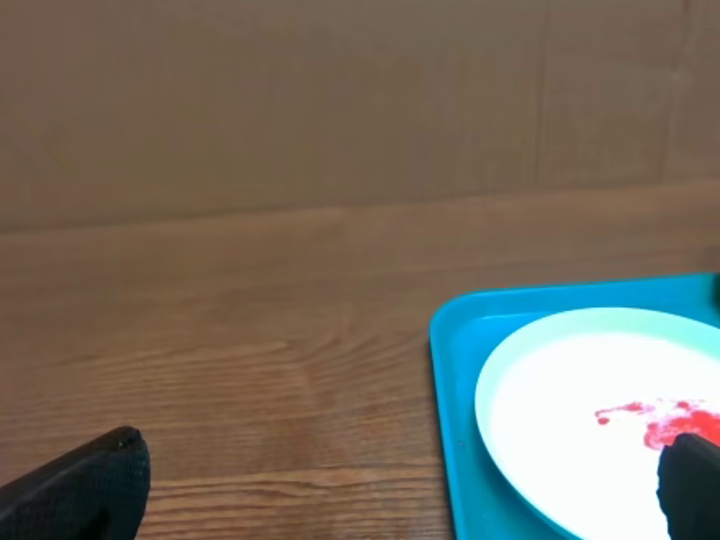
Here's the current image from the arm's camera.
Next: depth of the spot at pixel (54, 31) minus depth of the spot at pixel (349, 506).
28.2 cm.

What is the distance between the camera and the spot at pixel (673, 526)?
8.8 cm.

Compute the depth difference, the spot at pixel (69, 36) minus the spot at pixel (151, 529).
27.8 cm.

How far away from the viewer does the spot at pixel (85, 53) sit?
56.7 cm.

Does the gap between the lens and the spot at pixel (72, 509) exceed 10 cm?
No.

